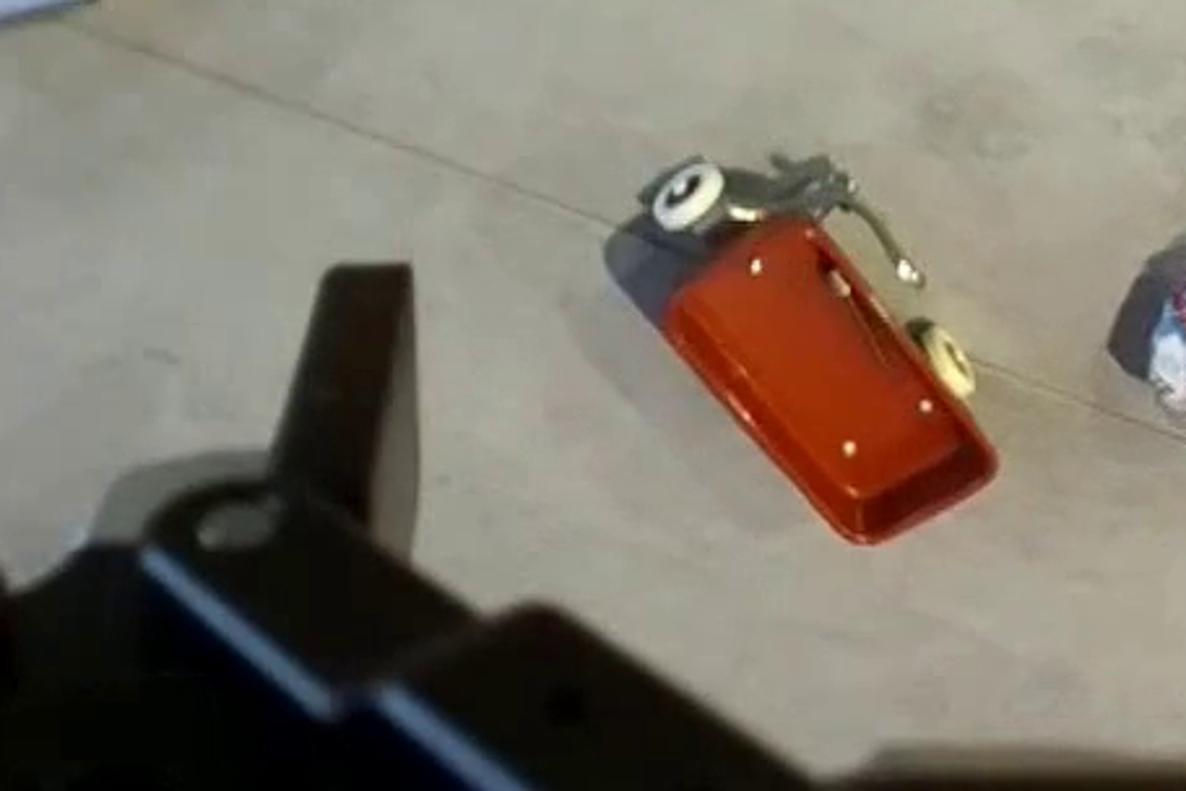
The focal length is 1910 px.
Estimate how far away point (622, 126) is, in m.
0.51
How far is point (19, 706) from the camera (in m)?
0.11
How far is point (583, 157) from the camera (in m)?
0.52
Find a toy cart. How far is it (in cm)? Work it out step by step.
Location: (841, 383)
Edge pixels: (688, 161), (943, 507)
Size in pixels = sqrt((943 - 688)^2 + (507 - 161)^2) = 430 px
Real size ≈ 11.9 cm
Distance = focal length * real size / size in pixels = 1910 * 11.9 / 430 = 52.9 cm
